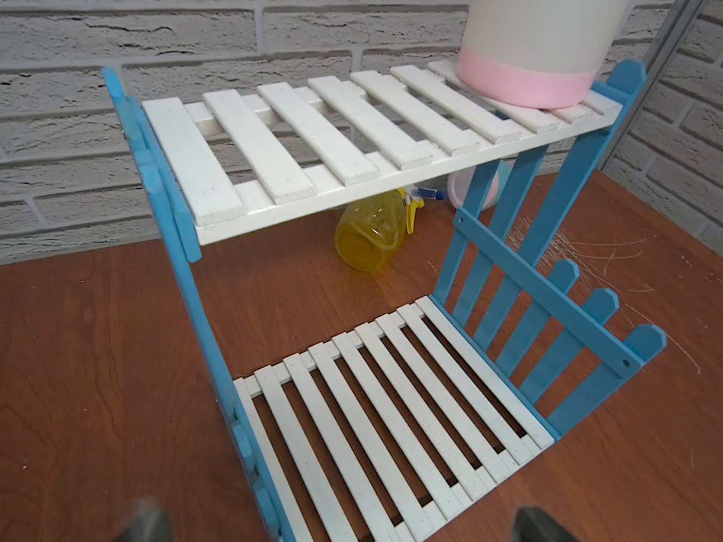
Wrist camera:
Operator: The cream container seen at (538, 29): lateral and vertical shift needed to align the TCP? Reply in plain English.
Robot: The move is 10.2 centimeters right and 12.7 centimeters up.
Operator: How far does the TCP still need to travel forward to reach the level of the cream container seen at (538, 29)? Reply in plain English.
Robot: 17.4 centimeters forward.
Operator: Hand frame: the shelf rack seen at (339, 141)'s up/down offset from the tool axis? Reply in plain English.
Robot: 7.8 centimeters up.
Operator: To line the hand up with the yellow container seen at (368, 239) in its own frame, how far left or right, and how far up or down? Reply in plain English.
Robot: To line the gripper up with the yellow container seen at (368, 239) in its own frame, it should move 3.2 centimeters right and 4.8 centimeters down.
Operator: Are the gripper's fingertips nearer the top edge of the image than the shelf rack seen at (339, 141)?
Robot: No.
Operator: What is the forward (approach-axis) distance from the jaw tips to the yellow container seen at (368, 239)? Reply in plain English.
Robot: 41.8 centimeters or so.
